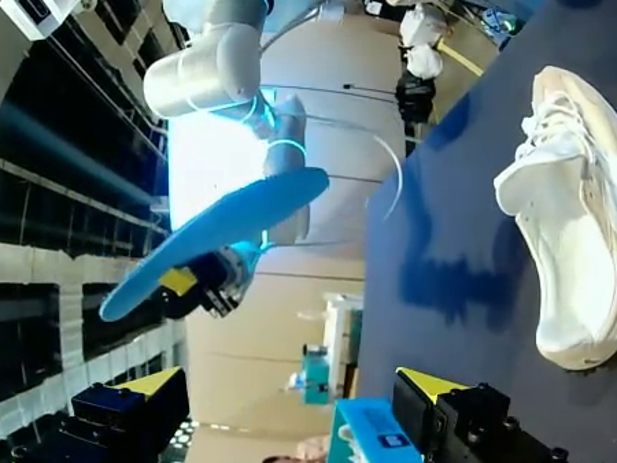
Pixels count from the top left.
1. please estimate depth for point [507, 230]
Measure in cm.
It's about 33.9 centimeters away.
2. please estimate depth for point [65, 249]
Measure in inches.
124.9 inches, roughly.
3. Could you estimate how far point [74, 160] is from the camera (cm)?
324.0 centimeters from the camera.
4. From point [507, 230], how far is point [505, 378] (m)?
My estimate is 0.202 meters.
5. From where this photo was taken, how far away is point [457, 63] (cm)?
That's 161.7 centimeters.
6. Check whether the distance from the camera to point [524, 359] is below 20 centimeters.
no
